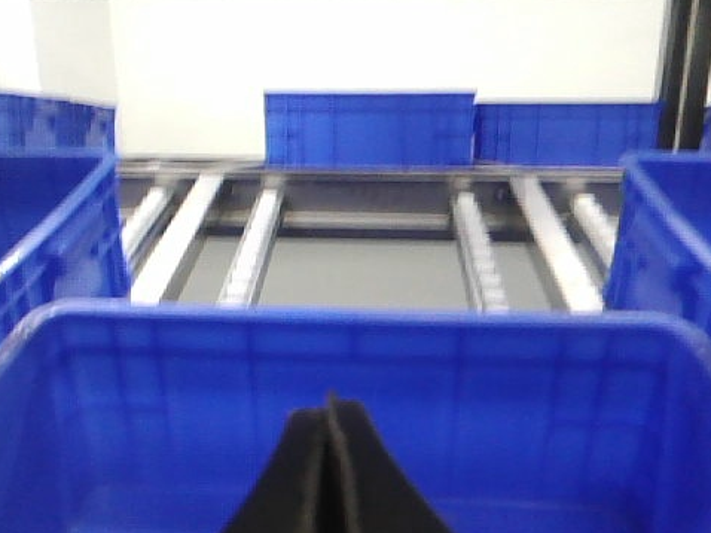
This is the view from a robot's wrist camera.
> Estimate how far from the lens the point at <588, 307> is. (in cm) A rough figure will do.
74 cm
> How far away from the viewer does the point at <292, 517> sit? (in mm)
81 mm
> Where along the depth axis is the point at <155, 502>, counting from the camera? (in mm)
528 mm
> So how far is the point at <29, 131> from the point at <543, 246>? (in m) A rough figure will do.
1.14 m
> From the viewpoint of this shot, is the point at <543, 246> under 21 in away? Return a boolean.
false
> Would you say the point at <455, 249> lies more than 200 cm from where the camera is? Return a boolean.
false
